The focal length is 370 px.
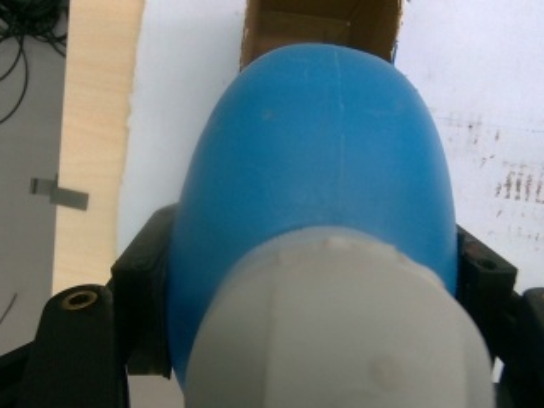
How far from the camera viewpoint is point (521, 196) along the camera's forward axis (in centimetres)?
42.4

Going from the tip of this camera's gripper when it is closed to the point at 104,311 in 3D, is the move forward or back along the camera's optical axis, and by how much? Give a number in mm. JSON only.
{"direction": "back", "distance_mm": 39}

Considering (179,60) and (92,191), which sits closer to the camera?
(179,60)

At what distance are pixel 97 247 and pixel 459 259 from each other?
438mm

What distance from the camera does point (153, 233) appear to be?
0.100 m

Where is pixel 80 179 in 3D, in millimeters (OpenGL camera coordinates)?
(-229, 30, -432)

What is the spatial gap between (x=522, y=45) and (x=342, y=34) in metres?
0.193

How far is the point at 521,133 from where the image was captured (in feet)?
1.358

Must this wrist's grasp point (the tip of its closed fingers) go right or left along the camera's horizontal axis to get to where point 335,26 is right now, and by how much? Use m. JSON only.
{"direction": "right", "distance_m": 0.061}

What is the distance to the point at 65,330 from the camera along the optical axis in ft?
0.226

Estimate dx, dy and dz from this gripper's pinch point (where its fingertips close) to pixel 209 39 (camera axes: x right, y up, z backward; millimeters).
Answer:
(-74, 187, -286)

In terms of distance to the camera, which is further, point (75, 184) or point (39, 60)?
point (39, 60)

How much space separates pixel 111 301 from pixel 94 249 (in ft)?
1.353

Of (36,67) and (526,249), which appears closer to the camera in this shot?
(526,249)

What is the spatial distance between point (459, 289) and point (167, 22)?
40.7 cm

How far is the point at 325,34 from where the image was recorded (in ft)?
1.285

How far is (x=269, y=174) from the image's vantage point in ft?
0.271

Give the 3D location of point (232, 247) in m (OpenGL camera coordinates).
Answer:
(-0.009, -0.009, -0.081)

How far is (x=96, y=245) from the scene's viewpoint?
444 millimetres

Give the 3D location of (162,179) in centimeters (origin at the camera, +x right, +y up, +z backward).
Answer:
(-12.6, 2.8, -42.0)

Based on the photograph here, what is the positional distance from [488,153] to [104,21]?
0.452 m

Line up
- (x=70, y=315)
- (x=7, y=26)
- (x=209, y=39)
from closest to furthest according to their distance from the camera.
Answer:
(x=70, y=315), (x=209, y=39), (x=7, y=26)

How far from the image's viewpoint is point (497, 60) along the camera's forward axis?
1.319 ft

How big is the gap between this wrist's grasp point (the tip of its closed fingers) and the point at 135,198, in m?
0.351

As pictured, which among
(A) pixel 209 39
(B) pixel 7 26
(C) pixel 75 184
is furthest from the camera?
(B) pixel 7 26

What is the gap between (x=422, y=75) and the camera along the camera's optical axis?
40.3 cm

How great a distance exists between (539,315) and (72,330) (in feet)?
0.301
